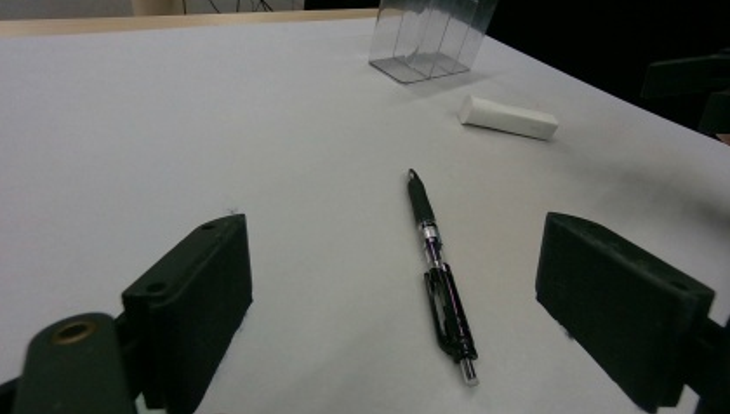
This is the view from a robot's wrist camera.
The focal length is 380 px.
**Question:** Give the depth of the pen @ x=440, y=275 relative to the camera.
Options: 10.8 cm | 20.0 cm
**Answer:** 20.0 cm

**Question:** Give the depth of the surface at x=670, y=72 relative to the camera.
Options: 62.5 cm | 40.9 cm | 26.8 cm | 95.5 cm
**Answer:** 26.8 cm

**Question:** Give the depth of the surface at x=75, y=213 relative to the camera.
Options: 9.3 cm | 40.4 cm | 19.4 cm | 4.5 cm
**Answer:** 19.4 cm

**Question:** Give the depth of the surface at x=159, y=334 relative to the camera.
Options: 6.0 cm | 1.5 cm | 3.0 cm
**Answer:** 6.0 cm

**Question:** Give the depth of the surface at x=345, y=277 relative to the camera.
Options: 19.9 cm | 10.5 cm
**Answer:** 19.9 cm

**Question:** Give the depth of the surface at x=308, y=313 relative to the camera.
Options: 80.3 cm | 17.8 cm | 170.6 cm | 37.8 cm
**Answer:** 17.8 cm

